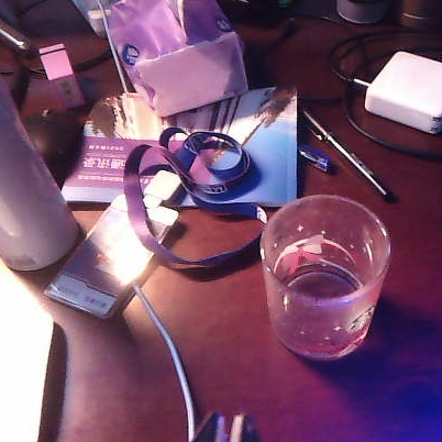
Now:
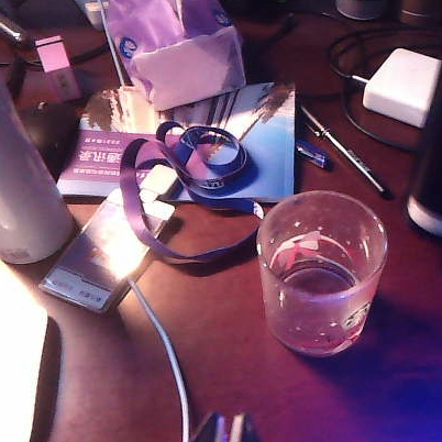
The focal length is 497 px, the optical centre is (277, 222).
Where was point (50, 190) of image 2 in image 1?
[54, 197]
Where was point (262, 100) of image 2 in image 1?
[264, 105]
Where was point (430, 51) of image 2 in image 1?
[431, 53]
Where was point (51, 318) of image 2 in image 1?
[56, 324]
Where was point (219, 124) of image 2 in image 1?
[222, 130]
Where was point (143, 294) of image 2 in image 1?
[148, 299]
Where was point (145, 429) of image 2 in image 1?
[151, 434]
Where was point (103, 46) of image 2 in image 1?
[106, 53]
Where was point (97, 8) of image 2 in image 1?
[99, 15]
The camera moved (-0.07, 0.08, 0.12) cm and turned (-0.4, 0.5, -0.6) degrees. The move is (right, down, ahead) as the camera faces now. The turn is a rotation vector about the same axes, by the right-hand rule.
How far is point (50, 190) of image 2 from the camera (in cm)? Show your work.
Match in image 1: (54, 197)
Lens distortion: small
Corrected for the turn = (54, 197) rotated by (0.4, -0.5, 0.6) degrees = (49, 191)
Disparity in x = 49 - 50 = -1 px, too small to triangulate
Depth by eye ≈ 37.2 cm
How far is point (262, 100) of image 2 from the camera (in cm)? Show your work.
Match in image 1: (264, 105)
Lens distortion: small
Corrected for the turn = (264, 105) rotated by (0.4, -0.5, 0.6) degrees = (261, 101)
Disparity in x = 261 - 262 = -1 px, too small to triangulate
Depth by eye ≈ 49.0 cm
